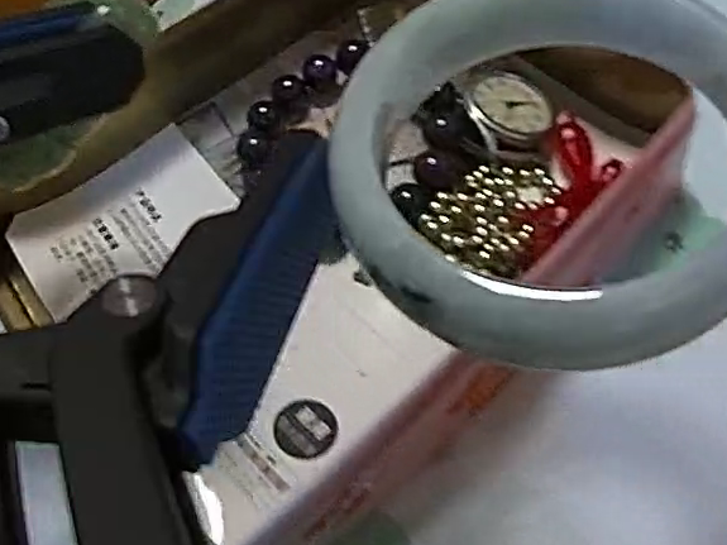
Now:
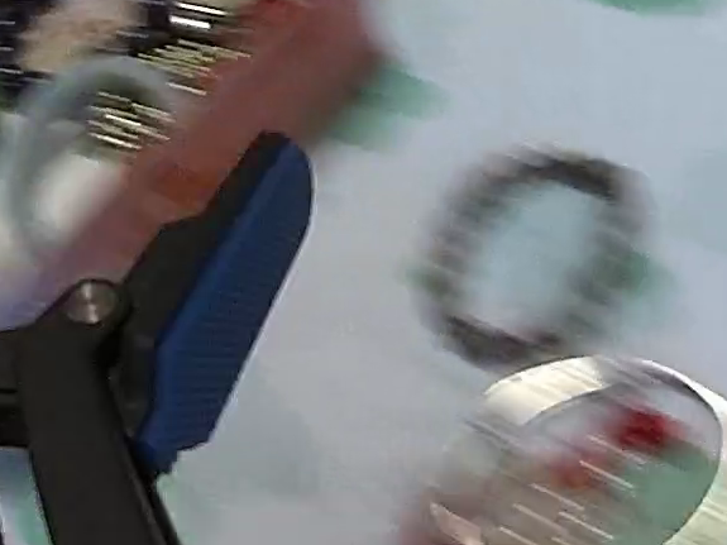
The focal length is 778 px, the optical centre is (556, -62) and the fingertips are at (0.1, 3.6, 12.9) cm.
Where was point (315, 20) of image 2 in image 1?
[648, 170]
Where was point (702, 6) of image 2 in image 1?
out of view
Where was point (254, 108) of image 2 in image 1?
[591, 261]
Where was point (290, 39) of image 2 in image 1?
[623, 188]
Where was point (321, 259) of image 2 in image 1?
[662, 413]
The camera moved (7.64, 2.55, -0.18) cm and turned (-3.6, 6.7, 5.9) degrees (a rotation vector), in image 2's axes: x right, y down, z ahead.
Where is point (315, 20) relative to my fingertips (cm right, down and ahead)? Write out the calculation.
Match in image 1: (648, 170)
Lens distortion: small
Without the rotation = (648, 170) rotated by (3.6, -6.7, -5.9) degrees = (576, 110)
Shift in x = 576 - 315 = 261 px
Pixels from centre = 576 - 556 = 20 px
Depth = (focal length * move right - pixels from centre * move ahead) / shift = (778 * 7.64 - 20 * (-0.18)) / 261 = (5943.92 - (-3.6)) / 261 = 5947.52 / 261 = 22.8 cm
Right of the camera ~ -7.4 cm
Down from the camera ~ 2.5 cm
Offset = (right, down, depth) - fingertips = (-7.4, 2.5, 22.8) - (0.1, 3.6, 12.9) = (-7.5, -1.1, 9.9) cm
Between the fingers? no
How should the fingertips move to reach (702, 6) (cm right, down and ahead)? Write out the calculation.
Match in image 1: out of view, so can't triangulate
Estimated depth ~ 26.2 cm
Right of the camera = (x - centre x) * depth / focal length = (702 - 556) * 26.2 / 778 = 4.9 cm
Down from the camera = (y - centre y) * depth / focal length = (6 - (-62)) * 26.2 / 778 = 2.3 cm
Offset = (right, down, depth) - fingertips = (4.9, 2.3, 26.2) - (0.1, 3.6, 12.9) = (4.8, -1.3, 13.3) cm
Between the fingers? no
